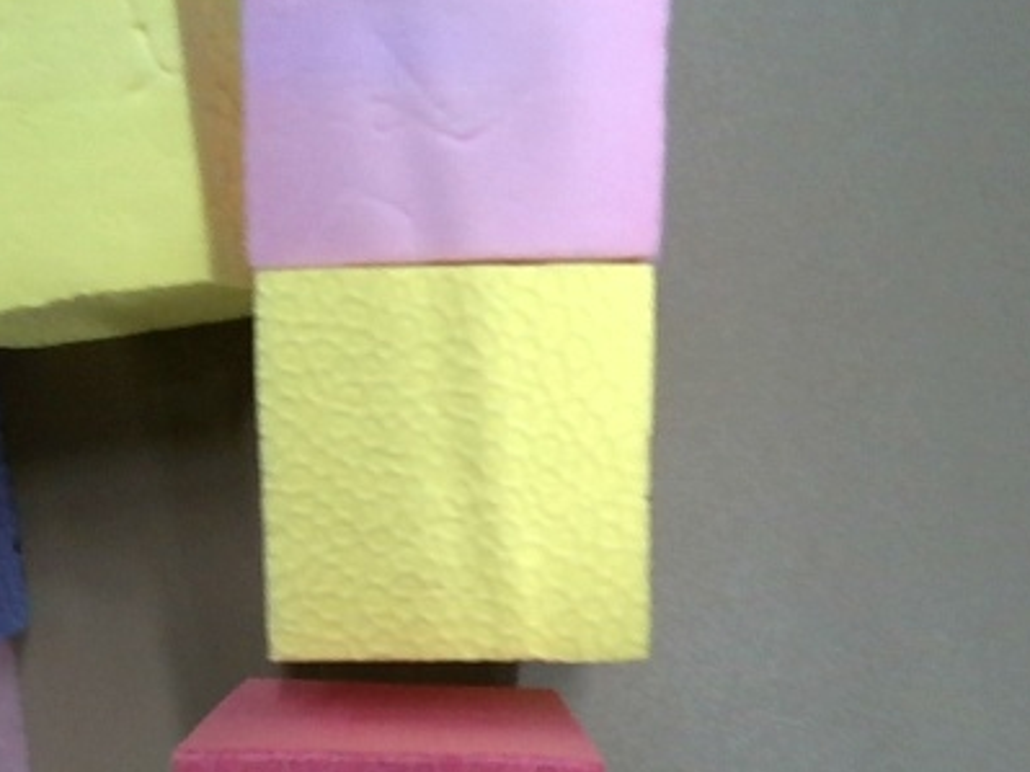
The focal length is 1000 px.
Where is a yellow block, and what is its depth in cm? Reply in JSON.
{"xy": [19, 50], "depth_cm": 14.9}
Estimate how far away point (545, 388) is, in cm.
14.7
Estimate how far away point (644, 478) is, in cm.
14.8
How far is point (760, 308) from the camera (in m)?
0.204
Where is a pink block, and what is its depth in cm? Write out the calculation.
Pixel: (455, 40)
Opposite edges: (246, 76), (662, 76)
Size in the image = 662 - 246 = 416 px
Real size ≈ 6.1 cm
Distance = focal length × real size / size in the image = 1000 × 6.1 / 416 = 14.7 cm
